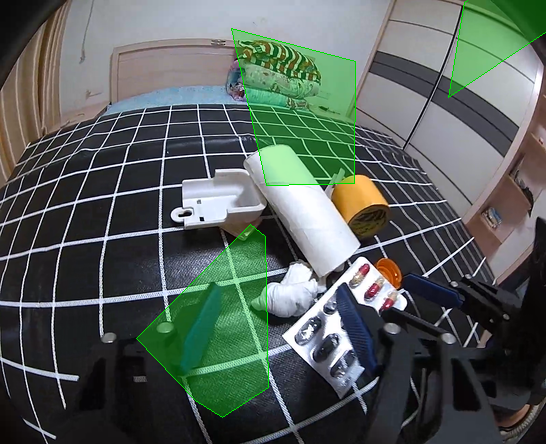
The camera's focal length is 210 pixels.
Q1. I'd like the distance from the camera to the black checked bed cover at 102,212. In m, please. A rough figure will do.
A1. 0.13 m.

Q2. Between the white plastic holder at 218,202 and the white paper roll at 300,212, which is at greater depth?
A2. The white plastic holder.

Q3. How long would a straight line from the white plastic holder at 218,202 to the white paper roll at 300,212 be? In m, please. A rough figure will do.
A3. 0.07 m.

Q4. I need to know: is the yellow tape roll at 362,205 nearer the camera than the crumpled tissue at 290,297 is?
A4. No.

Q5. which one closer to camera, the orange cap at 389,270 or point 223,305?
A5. Point 223,305.

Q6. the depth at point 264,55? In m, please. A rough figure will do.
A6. 1.03 m.

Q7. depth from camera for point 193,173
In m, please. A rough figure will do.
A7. 0.19 m.

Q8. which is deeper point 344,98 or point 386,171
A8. Point 344,98.

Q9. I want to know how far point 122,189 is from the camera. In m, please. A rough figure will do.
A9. 0.15 m.

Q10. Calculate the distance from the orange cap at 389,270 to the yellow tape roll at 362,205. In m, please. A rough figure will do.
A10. 0.06 m.

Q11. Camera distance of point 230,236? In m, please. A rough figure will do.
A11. 0.16 m.

